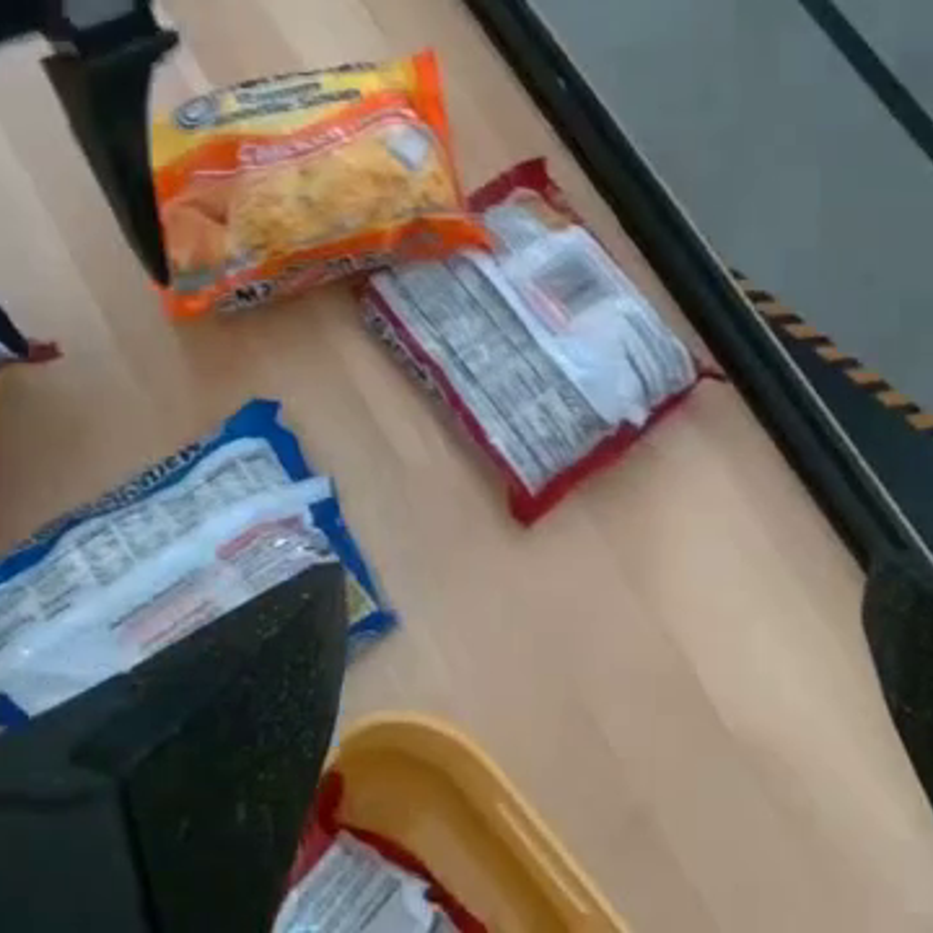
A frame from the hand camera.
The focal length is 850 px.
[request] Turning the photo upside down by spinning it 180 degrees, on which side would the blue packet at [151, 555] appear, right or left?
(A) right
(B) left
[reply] (A) right
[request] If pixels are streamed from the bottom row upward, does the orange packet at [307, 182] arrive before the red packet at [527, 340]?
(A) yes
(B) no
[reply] (B) no
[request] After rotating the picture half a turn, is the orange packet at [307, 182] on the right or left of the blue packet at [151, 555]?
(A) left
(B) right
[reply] (A) left
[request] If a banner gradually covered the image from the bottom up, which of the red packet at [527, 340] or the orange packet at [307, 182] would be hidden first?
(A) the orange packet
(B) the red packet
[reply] (B) the red packet
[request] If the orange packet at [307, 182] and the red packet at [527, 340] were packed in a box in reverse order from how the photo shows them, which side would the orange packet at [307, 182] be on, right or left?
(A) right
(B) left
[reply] (A) right
